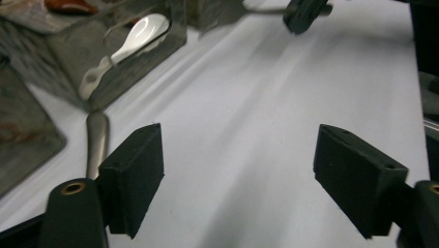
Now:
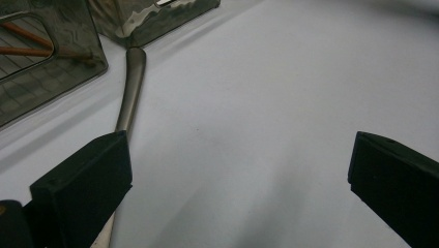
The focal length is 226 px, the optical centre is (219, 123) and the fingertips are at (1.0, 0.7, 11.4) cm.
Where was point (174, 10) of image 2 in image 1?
[137, 59]
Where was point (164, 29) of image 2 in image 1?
[126, 82]
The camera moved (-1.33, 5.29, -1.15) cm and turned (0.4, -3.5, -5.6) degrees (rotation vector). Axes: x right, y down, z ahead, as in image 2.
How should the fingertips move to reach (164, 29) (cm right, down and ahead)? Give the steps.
Match in image 1: (126, 82)
Lens distortion: small
Corrected for the turn = (126, 82) rotated by (-0.4, 3.5, 5.6) degrees = (146, 77)
Disparity in y = 77 - 29 = 48 px
Pixels from centre = 77 - 123 = -46 px
Depth = (focal length * move down - pixels from centre * move ahead) / disparity = (226 * 5.29 - (-46) * (-1.15)) / 48 = (1195.54 - 52.9) / 48 = 1142.64 / 48 = 23.8 cm
Right of the camera: about -6.0 cm
Down from the camera: about -10.0 cm
Offset = (right, down, depth) - fingertips = (-6.0, -10.0, 23.8) - (1.0, 0.7, 11.4) = (-7.0, -10.7, 12.4) cm
Between the fingers? no
